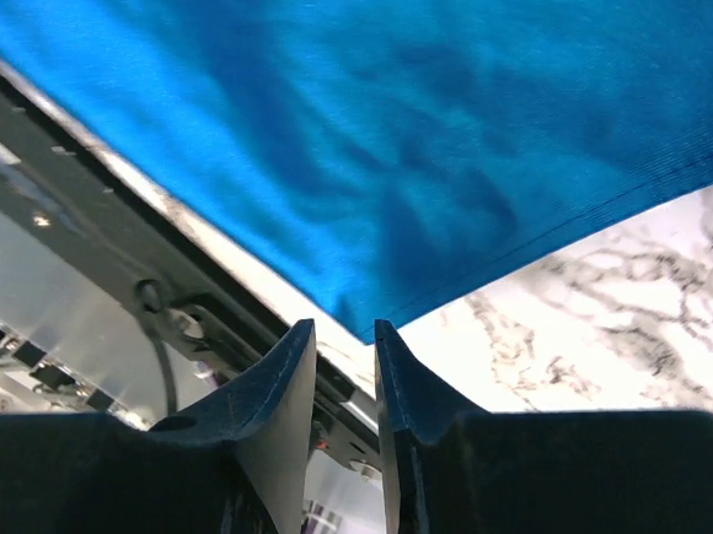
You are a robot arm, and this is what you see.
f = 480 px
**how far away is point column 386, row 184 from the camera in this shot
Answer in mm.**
139 mm

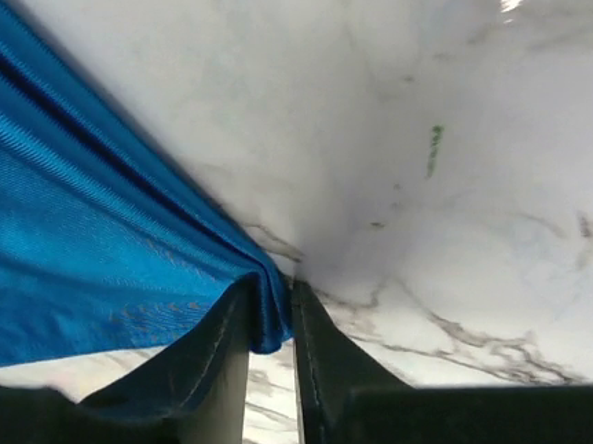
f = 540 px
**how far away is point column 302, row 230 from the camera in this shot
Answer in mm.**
128 mm

